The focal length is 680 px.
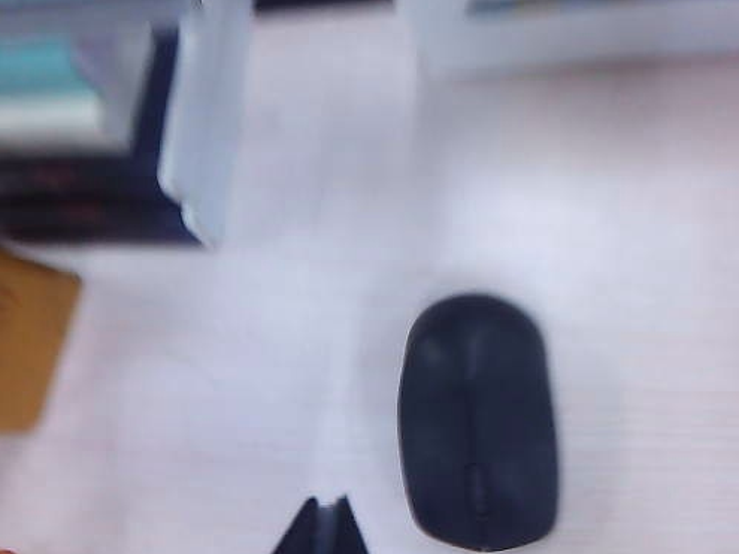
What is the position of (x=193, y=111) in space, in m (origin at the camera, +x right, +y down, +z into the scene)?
(-0.082, -0.077, 0.316)

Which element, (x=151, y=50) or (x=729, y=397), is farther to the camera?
(x=151, y=50)

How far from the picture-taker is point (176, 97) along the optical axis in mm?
308

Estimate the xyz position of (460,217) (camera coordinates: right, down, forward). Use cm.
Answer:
(4.2, -2.7, 30.8)

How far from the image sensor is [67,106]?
292 mm

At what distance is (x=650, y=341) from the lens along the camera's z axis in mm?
274

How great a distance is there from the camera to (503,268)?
29.7 centimetres

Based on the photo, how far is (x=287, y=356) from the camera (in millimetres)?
317

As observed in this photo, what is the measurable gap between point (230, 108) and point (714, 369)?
253 mm

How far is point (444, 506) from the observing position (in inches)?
10.31

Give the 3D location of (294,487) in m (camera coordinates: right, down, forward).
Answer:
(-0.032, 0.092, 0.303)

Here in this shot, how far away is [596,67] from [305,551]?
277 millimetres

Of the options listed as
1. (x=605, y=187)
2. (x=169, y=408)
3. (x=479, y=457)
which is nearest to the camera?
(x=479, y=457)

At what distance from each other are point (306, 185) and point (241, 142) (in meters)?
0.046

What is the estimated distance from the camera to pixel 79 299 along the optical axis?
356 millimetres

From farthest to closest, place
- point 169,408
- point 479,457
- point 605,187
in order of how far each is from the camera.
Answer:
point 169,408
point 605,187
point 479,457

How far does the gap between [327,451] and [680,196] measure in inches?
7.35

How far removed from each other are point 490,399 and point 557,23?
0.498 feet

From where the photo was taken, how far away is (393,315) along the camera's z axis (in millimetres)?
307

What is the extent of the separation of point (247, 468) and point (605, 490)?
6.03 inches

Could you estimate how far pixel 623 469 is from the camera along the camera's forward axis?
0.877 feet

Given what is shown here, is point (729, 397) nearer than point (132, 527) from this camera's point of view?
Yes

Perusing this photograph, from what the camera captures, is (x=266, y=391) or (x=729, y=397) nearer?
(x=729, y=397)
